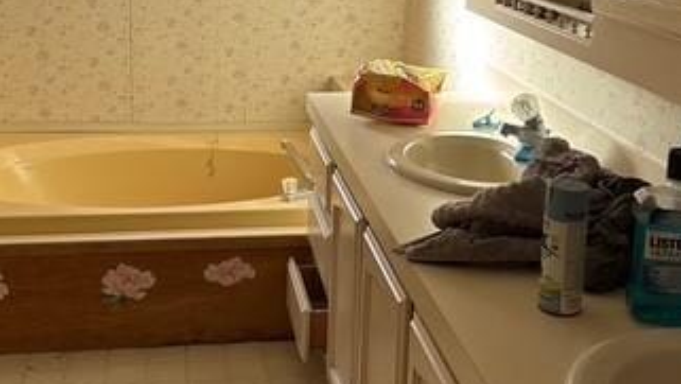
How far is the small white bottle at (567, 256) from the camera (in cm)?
140.8
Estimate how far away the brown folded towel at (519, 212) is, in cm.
160.4
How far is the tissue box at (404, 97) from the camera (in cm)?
250.0
